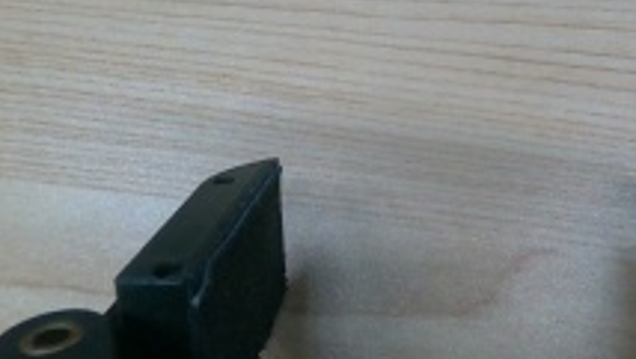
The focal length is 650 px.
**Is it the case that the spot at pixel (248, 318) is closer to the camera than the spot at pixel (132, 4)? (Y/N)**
Y.

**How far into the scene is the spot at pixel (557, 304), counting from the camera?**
101 millimetres.

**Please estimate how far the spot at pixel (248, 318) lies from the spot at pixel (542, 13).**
91 millimetres.

